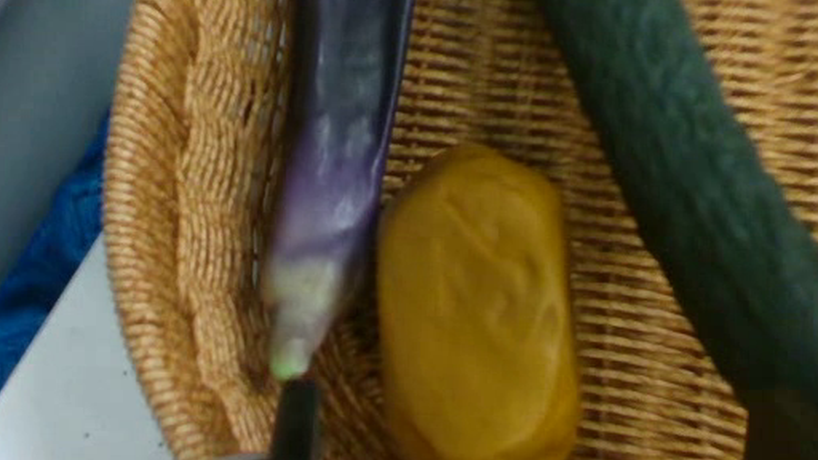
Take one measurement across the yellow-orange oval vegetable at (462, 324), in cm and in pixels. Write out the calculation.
True size ~ 5.0 cm
Opposite edges: (379, 329), (572, 318)
Apparent size = sqrt((572 - 379)**2 + (329 - 318)**2) = 193 px
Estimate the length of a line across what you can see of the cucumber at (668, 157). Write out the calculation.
True size ~ 3.1 cm
Opposite edges: (621, 183), (736, 122)
Apparent size = sqrt((736 - 621)**2 + (183 - 122)**2) = 130 px
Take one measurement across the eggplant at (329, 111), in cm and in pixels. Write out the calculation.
True size ~ 2.9 cm
Opposite edges: (292, 107), (390, 118)
Apparent size = sqrt((390 - 292)**2 + (118 - 107)**2) = 99 px
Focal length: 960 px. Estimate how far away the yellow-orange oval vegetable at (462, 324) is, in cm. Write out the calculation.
Depth = focal length * true size / apparent size = 960 * 5.0 / 193 = 24.9 cm
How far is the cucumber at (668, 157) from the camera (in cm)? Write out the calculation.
Depth = focal length * true size / apparent size = 960 * 3.1 / 130 = 22.9 cm
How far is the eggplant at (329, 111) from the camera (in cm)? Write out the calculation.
Depth = focal length * true size / apparent size = 960 * 2.9 / 99 = 28.1 cm
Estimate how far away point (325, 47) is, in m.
0.281
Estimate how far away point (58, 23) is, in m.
0.530
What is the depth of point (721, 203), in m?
0.228
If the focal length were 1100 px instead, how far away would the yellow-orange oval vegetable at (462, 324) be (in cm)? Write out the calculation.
Depth = focal length * true size / apparent size = 1100 * 5.0 / 193 = 28.5 cm
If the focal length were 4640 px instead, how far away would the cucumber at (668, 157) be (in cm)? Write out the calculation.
Depth = focal length * true size / apparent size = 4640 * 3.1 / 130 = 110.6 cm
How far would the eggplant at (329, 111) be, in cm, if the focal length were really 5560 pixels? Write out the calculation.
Depth = focal length * true size / apparent size = 5560 * 2.9 / 99 = 162.9 cm
